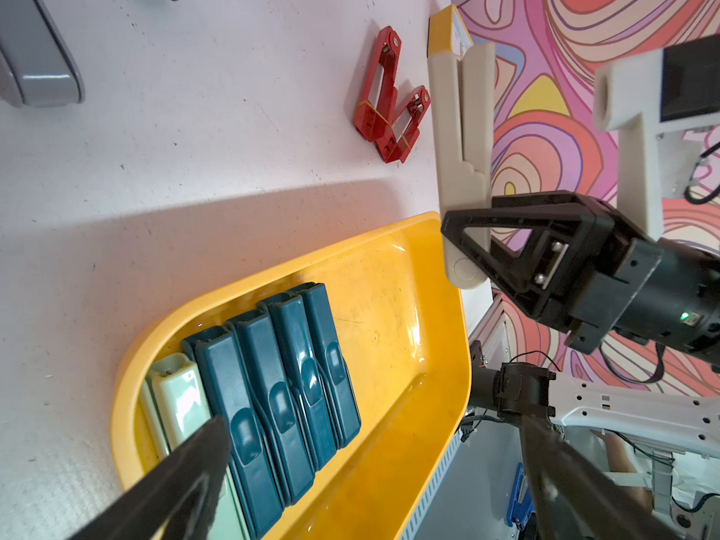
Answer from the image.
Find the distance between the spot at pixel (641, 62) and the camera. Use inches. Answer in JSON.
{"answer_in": 5.6}
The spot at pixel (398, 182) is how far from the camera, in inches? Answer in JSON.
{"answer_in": 16.2}
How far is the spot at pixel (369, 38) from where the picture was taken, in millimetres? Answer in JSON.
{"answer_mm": 373}
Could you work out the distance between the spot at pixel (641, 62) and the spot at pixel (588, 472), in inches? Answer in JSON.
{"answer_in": 7.1}
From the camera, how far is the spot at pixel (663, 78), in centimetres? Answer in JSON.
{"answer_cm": 14.0}
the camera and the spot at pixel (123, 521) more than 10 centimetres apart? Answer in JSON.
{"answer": false}
